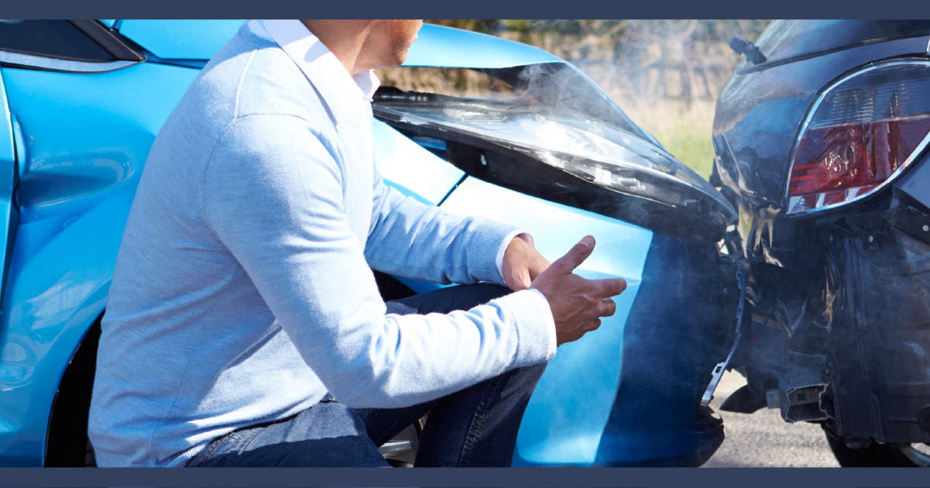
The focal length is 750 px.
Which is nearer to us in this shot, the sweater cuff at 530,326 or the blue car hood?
The sweater cuff

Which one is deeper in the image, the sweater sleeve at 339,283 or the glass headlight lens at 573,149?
The glass headlight lens

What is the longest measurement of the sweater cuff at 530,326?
About 0.11 m

